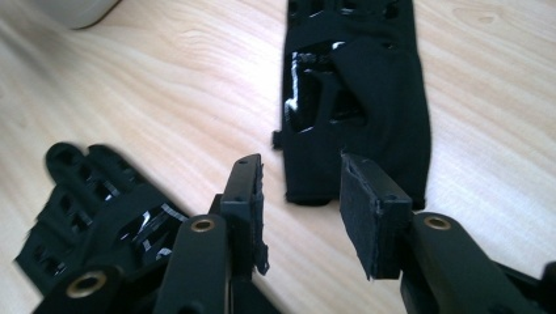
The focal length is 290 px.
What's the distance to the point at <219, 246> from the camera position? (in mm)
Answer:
The depth of the point at <219, 246> is 62 mm.
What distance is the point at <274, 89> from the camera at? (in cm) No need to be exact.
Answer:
In camera coordinates, the point at <274, 89> has a depth of 22 cm.
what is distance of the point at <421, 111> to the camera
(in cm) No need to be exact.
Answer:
Measured from the camera, the point at <421, 111> is 19 cm away.
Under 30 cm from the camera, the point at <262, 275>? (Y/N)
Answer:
Y
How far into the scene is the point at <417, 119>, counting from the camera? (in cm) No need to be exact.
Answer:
Looking through the camera, the point at <417, 119> is about 18 cm away.
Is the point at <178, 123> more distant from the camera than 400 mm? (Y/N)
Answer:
N
